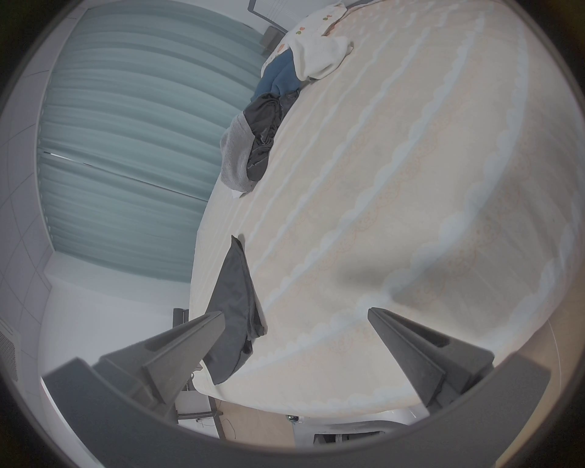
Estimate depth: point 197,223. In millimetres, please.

1726 mm

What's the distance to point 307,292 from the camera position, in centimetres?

17.2 cm

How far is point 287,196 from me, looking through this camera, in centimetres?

25.5 cm

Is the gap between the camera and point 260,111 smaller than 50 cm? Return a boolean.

true

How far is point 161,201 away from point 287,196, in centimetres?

182.9 cm

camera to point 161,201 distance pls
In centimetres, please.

138.0 cm

